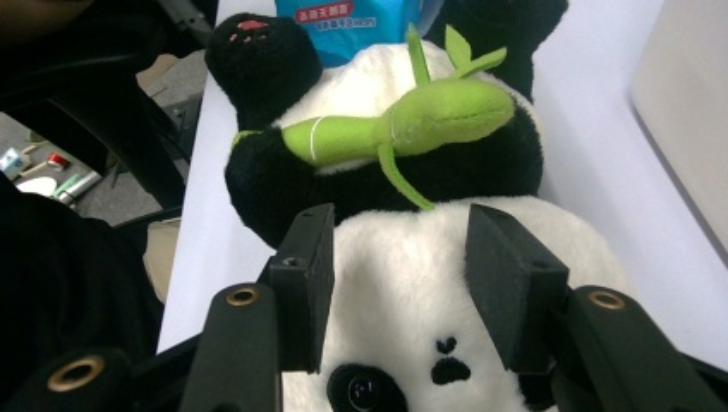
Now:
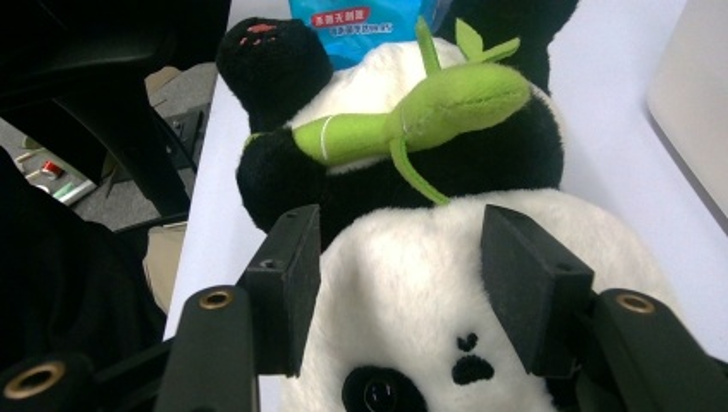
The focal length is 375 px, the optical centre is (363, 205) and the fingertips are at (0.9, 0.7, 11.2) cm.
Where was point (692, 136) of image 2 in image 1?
[672, 132]
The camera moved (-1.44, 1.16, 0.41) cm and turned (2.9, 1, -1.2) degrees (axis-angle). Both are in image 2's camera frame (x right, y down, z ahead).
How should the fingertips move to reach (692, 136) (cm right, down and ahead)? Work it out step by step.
Match in image 1: (672, 132)
Lens distortion: small
Without the rotation = (672, 132) rotated by (-2.9, -1, 1.2) degrees = (660, 159)
Shift in x = 660 - 692 = -32 px
Pixels from centre = 660 - 363 = 297 px
Depth = (focal length * move right - pixels from centre * move ahead) / shift = (375 * (-1.44) - 297 * 0.41) / (-32) = (-540 - 121.77) / (-32) = -661.77 / (-32) = 20.7 cm
Right of the camera ~ 18.4 cm
Down from the camera ~ -3.9 cm
Offset = (right, down, depth) - fingertips = (18.4, -3.9, 20.7) - (0.9, 0.7, 11.2) = (17.5, -4.6, 9.5) cm
Between the fingers? no
